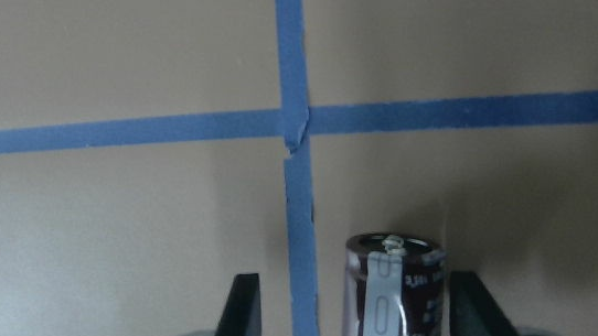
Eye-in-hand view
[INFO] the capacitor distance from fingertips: 2.5 centimetres
